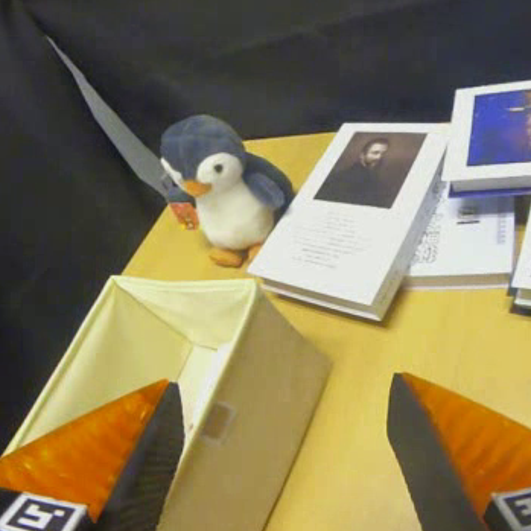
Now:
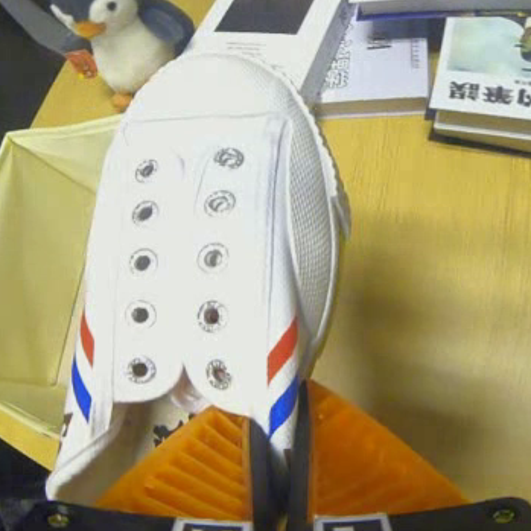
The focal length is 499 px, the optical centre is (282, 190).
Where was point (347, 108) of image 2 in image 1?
[434, 282]
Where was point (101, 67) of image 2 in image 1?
[202, 222]
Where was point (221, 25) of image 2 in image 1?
[320, 192]
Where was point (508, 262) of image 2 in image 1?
out of view
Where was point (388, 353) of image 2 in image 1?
hidden
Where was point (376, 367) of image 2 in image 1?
hidden
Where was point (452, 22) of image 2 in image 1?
out of view
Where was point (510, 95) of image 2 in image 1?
out of view
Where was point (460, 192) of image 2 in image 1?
out of view
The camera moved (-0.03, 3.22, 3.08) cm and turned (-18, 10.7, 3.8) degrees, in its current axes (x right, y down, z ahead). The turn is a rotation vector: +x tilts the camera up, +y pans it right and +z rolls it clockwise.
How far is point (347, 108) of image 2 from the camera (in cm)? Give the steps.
Same point in image 1: (434, 282)
Lens distortion: too large to triangulate
Depth by eye ~ 50.2 cm
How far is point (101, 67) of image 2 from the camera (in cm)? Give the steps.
Same point in image 1: (202, 222)
Lens distortion: too large to triangulate
Depth by eye ~ 58.8 cm
